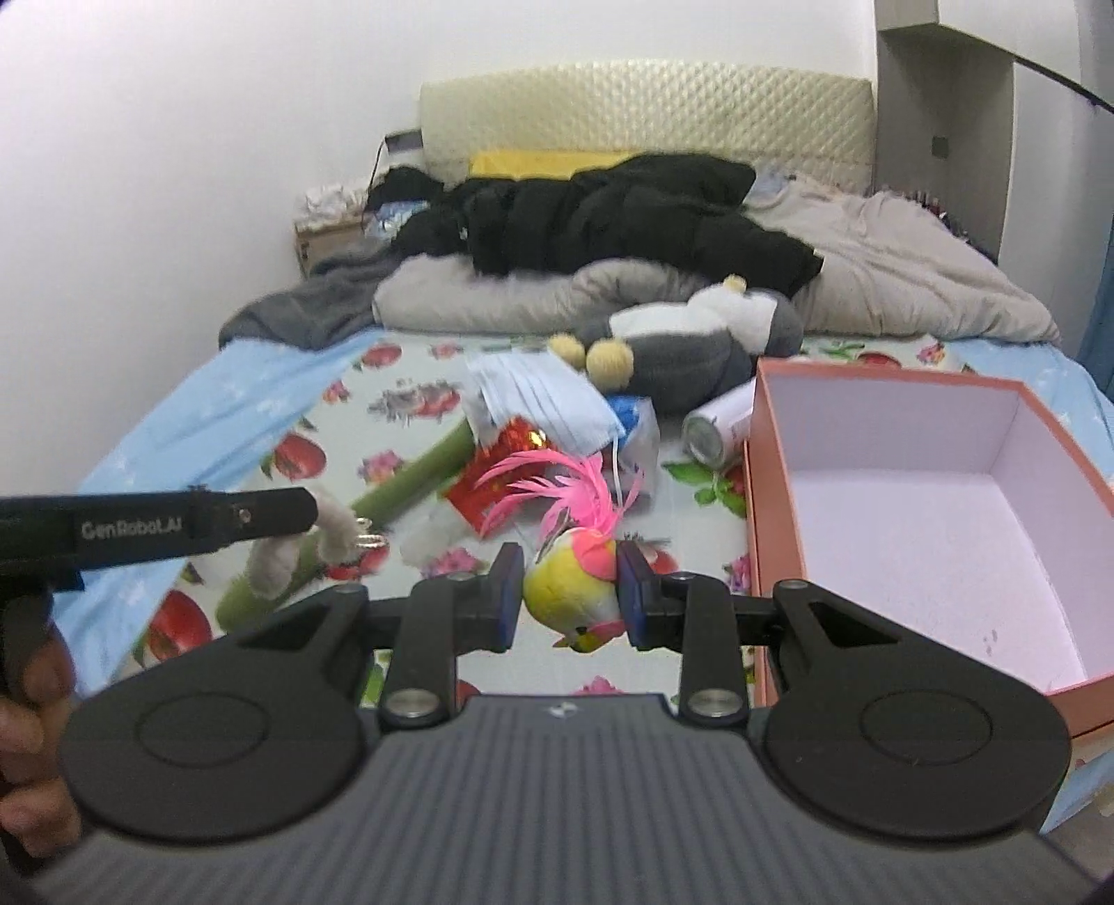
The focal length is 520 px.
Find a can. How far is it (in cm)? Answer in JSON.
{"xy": [714, 431], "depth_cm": 47.9}
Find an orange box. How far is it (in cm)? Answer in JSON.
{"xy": [941, 500], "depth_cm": 41.3}
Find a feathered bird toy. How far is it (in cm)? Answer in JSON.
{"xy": [570, 579], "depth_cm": 12.9}
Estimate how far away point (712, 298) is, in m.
0.597
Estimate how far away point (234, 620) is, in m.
0.345
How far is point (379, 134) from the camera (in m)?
1.838
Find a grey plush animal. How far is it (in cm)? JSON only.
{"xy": [682, 356], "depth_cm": 50.5}
